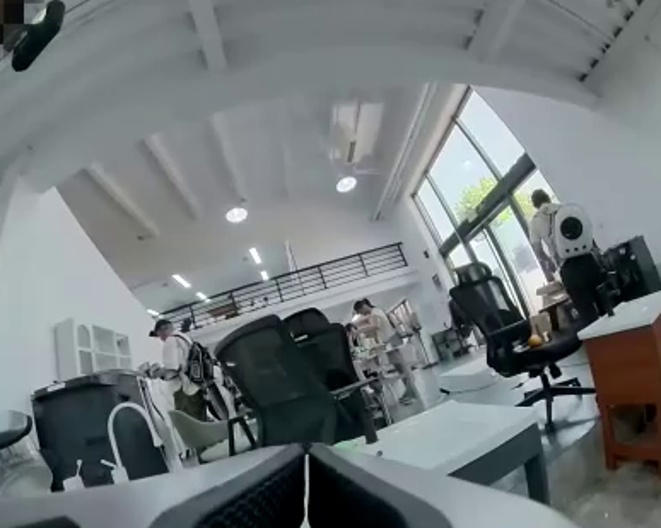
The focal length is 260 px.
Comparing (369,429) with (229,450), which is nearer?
(369,429)

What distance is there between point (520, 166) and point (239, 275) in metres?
6.26

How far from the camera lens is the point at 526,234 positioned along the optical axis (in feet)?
12.51

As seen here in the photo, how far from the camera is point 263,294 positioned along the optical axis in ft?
21.23

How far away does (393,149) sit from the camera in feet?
18.74

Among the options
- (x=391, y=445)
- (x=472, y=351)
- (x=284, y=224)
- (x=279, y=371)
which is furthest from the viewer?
(x=284, y=224)

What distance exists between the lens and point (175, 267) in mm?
6328

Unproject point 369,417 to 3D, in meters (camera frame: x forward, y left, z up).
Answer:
(0.701, -0.130, -0.467)

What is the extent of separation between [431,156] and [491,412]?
235.13 inches

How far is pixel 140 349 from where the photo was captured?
2.85 m

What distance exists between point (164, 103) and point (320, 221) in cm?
580.7

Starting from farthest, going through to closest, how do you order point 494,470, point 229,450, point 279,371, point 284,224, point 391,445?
point 284,224
point 229,450
point 279,371
point 391,445
point 494,470

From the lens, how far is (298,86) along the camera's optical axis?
58.63 inches

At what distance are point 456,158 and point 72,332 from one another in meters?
6.51

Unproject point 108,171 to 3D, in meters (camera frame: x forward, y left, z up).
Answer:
(4.678, 4.820, 2.332)

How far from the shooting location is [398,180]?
6.28 metres

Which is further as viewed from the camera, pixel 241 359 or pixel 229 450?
pixel 229 450

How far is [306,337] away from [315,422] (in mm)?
688

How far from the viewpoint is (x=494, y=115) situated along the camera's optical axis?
3716 millimetres

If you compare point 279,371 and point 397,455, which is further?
point 279,371

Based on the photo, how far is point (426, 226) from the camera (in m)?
6.46

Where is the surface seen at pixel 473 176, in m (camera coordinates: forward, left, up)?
(4.673, -2.682, 1.721)

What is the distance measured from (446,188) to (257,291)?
509.2cm
